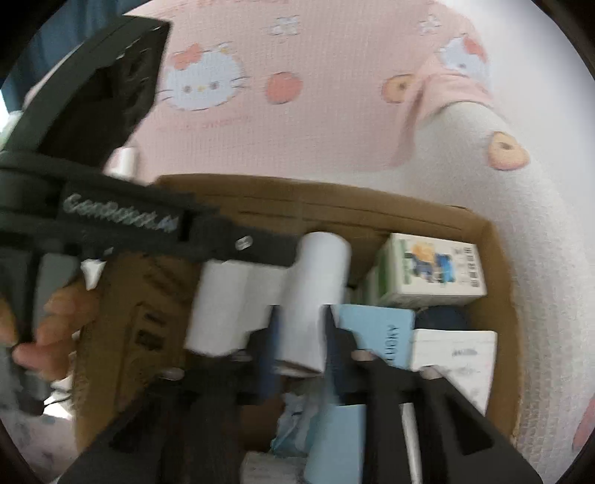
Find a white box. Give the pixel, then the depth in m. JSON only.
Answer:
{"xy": [453, 350], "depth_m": 0.113}

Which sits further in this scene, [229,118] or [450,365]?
[229,118]

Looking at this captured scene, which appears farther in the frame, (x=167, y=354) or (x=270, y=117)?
(x=270, y=117)

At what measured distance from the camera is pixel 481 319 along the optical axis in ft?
0.445

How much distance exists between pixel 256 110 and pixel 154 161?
0.283 metres

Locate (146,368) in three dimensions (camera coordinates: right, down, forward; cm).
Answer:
(-11.5, 9.1, 12.8)

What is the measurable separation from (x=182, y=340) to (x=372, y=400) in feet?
0.582

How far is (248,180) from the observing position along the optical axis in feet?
0.491

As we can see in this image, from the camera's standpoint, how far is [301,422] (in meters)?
0.153

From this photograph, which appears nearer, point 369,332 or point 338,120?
point 369,332

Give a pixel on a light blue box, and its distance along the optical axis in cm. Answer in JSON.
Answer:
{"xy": [376, 331], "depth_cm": 12.7}

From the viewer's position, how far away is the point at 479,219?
145 millimetres

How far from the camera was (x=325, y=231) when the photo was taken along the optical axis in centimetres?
17.0

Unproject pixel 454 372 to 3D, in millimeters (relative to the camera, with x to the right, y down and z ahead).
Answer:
(102, 80, 106)

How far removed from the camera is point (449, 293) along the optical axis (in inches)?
5.14

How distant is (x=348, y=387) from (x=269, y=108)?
436mm

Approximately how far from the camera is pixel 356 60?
0.284 m

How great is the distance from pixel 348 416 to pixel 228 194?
17.4cm

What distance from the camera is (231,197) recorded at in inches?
6.26
